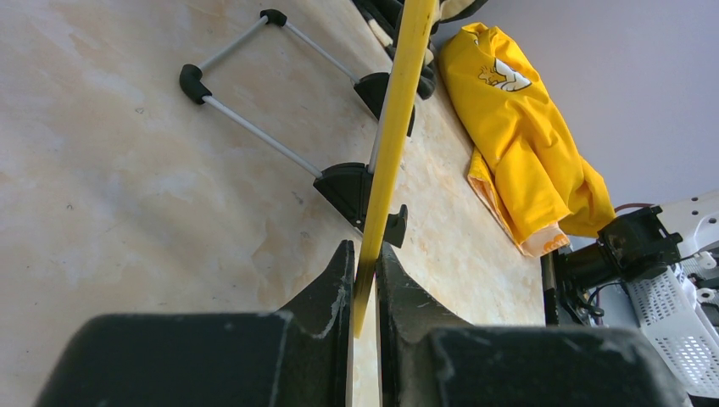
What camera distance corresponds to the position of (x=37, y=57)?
0.159 meters

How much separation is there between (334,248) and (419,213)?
0.420 ft

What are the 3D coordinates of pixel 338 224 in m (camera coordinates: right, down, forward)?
(-0.019, 0.014, 0.252)

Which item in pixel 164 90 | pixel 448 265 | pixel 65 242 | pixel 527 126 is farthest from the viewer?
pixel 527 126

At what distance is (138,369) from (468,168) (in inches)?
19.85

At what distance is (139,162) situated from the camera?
169 mm

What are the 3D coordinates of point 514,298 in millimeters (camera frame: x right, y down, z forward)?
(166, 106, 408)

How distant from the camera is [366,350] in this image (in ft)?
0.707

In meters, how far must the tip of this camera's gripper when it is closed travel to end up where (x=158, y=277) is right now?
0.087

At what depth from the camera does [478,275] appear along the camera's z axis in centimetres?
36.9

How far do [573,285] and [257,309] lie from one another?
524 millimetres

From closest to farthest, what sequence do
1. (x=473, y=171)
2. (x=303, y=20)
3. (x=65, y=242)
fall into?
(x=65, y=242) < (x=303, y=20) < (x=473, y=171)

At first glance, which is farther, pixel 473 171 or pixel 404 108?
pixel 473 171

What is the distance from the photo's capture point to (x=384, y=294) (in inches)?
3.80

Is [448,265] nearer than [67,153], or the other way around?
[67,153]

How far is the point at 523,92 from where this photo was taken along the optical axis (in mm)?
530

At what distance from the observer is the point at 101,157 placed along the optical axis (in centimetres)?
15.8

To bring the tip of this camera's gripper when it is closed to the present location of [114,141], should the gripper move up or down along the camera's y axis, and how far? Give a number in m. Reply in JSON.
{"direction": "up", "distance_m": 0.048}

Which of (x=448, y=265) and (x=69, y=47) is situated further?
(x=448, y=265)

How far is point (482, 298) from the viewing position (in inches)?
13.98

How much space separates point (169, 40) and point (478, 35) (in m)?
0.509

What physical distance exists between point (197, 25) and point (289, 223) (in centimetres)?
15.0

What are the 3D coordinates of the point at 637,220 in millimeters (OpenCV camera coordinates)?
(380, 24, 507)

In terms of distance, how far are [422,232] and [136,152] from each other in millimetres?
231

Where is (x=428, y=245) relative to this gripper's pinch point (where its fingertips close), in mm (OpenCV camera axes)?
(56, 18, 178)

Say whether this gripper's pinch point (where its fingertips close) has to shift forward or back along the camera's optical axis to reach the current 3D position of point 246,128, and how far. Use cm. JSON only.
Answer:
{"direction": "forward", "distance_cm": 7.8}

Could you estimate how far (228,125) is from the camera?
22.2cm
